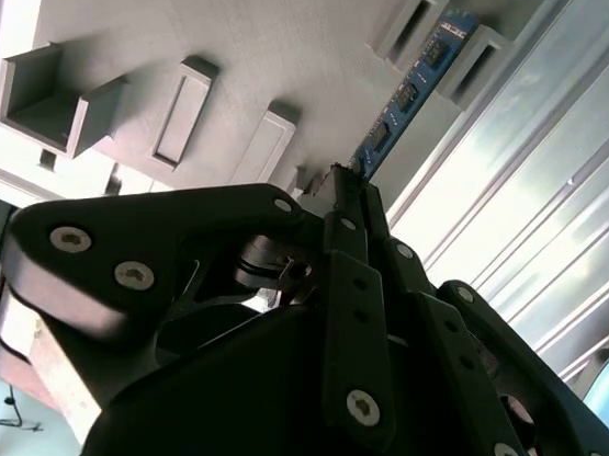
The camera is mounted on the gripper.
**Question:** Estimate the camera's range to the spot at (482, 112).
**Answer:** I'd estimate 23.1 cm.

**Question:** Would the spot at (507, 272) be farther from the viewpoint than the spot at (35, 284)? Return a boolean.
**Answer:** true

**Question:** Which is further off, the spot at (74, 221) or the spot at (177, 445)?
**Answer:** Looks like the spot at (74, 221).

**Question:** depth of the spot at (335, 300)
**Answer:** The spot at (335, 300) sits about 8.7 cm away.

**Question:** Could you tell me how far apart the spot at (177, 445) and the spot at (35, 284) really are?
**Answer:** I get 3.7 cm.

**Question:** Give me the depth of the spot at (565, 259).
**Answer:** That's 27.7 cm.

**Question:** For the log: distance between the spot at (74, 221) and the spot at (565, 259)?
**Answer:** Roughly 29.0 cm in a straight line.

